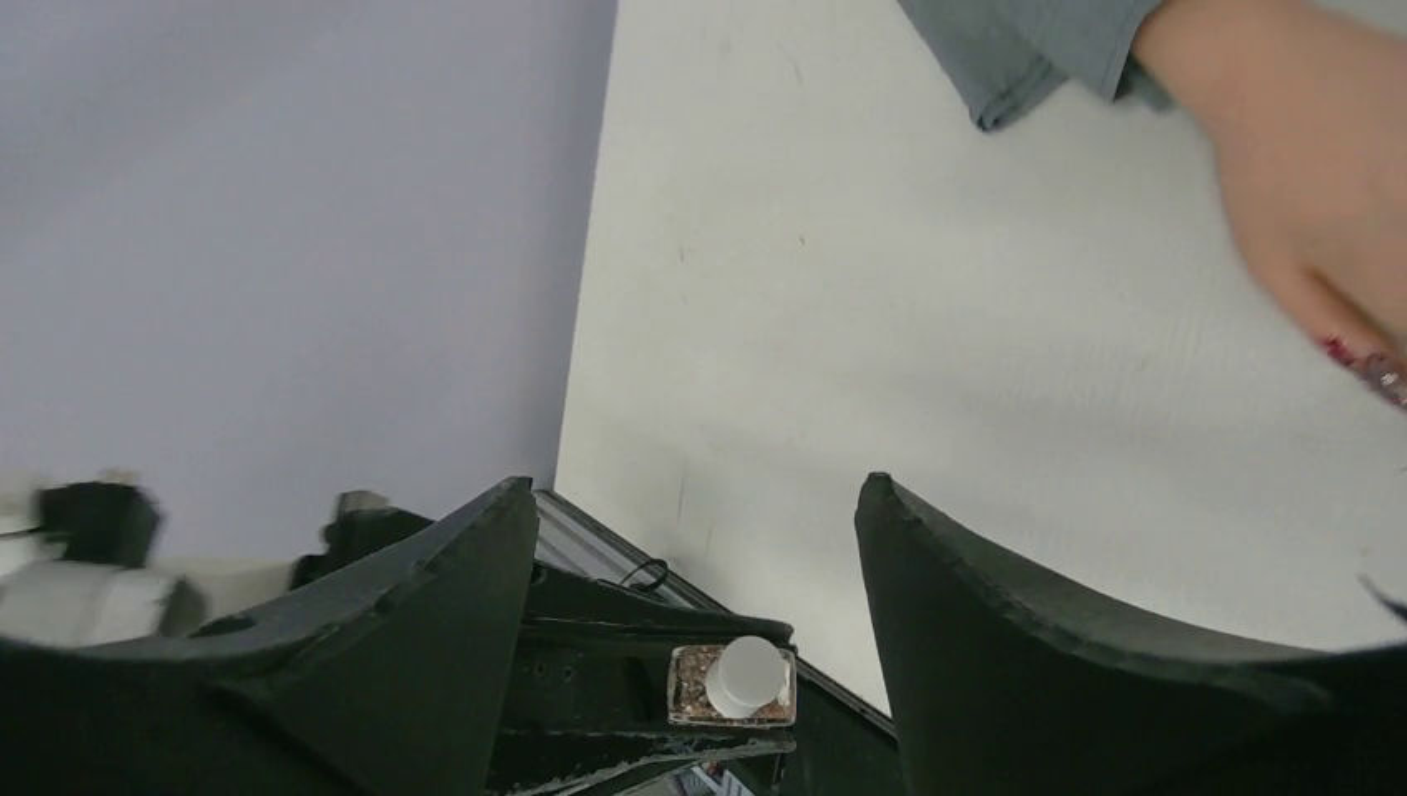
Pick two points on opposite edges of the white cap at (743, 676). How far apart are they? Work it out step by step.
True size ≈ 1.5 cm
Edge pixels: (725, 649), (764, 705)
Size in pixels = √((764 - 725)² + (705 - 649)²) = 68 px
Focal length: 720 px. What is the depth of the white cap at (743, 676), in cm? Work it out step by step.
Distance from the camera = focal length × true size / size in pixels = 720 × 1.5 / 68 = 15.9 cm
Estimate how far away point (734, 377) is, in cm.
53.4
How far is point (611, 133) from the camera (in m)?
0.675
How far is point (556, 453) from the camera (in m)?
0.787
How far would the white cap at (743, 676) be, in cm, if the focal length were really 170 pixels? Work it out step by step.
Distance from the camera = focal length × true size / size in pixels = 170 × 1.5 / 68 = 3.8 cm
